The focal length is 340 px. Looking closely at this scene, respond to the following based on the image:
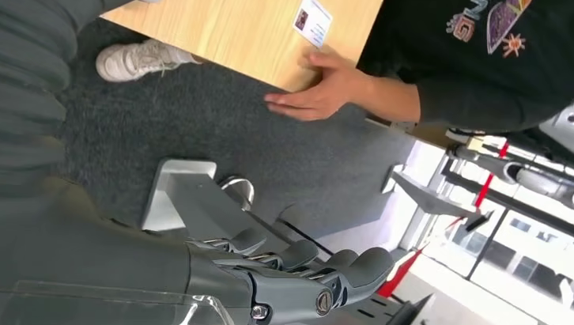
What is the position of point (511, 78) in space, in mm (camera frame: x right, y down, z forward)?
(481, -179, 725)

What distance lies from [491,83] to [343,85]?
392 mm

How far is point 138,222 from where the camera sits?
1378 mm

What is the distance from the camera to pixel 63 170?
1.061 m

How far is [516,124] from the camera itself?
74.5 cm

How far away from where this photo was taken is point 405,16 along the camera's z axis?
86.4 cm

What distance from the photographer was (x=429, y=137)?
7.462 ft

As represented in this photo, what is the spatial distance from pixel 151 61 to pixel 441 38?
30.12 inches

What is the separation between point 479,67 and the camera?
760 mm

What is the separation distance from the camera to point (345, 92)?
59.5cm

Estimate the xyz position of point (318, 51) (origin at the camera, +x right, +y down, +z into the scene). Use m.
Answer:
(0.051, -0.181, 0.562)

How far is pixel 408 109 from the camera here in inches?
27.55

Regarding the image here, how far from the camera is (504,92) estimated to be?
0.730 m

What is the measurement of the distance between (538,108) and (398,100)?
322 mm

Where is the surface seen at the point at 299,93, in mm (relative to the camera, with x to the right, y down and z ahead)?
(20, -111, 556)
